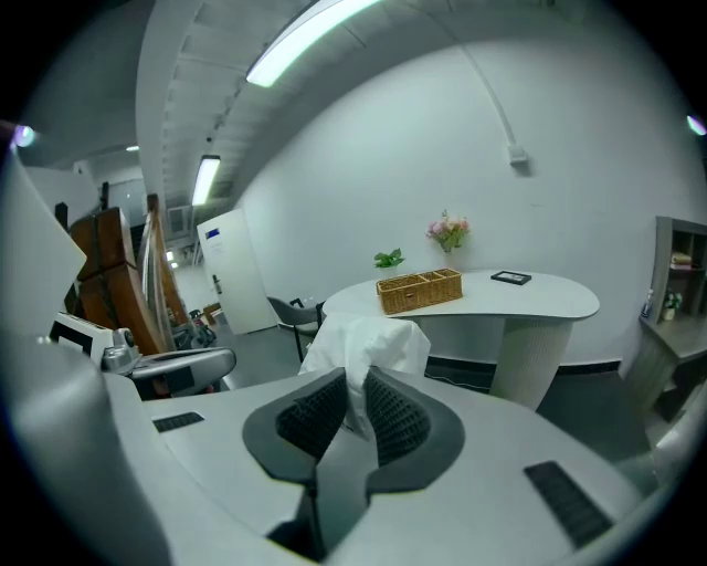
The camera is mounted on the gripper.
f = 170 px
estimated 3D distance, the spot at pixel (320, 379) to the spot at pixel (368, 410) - 1.7 inches
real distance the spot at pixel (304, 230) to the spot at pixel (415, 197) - 45.2 inches
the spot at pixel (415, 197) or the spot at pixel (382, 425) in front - The spot at pixel (382, 425)
